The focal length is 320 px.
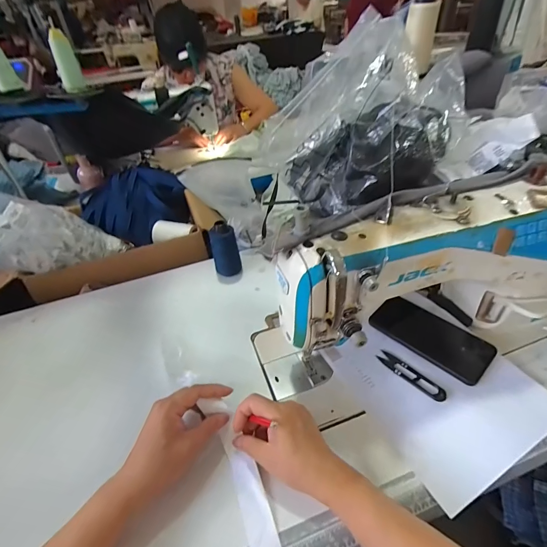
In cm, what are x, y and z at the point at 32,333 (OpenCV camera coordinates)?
(-43.1, 10.7, 57.7)

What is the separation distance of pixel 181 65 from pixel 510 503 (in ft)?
4.90

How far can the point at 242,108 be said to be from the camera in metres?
1.42

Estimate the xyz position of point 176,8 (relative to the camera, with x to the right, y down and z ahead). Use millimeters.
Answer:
(-312, -847, 1031)

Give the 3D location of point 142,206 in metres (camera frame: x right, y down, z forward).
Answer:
(-0.337, -0.173, 0.830)

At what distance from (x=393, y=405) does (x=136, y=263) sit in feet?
1.93

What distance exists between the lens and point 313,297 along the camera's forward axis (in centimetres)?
33.5

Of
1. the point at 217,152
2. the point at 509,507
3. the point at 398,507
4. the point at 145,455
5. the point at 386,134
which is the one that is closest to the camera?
the point at 398,507

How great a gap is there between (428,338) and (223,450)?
0.40m

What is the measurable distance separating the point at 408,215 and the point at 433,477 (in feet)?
0.96

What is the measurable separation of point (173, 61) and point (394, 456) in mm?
1264

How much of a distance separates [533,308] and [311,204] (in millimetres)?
313

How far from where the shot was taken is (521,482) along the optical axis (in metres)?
0.66

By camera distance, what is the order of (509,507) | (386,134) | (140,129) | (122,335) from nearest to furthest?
(386,134) → (122,335) → (509,507) → (140,129)

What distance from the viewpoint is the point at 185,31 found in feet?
3.52

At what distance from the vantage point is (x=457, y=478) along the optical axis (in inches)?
13.98

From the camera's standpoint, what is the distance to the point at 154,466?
333mm

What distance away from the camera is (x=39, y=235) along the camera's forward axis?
0.59 meters

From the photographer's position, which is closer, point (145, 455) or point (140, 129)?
point (145, 455)

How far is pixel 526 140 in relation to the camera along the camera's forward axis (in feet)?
1.31

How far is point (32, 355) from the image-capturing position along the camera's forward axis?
21.26 inches

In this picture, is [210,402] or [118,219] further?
[118,219]

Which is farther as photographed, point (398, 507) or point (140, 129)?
point (140, 129)
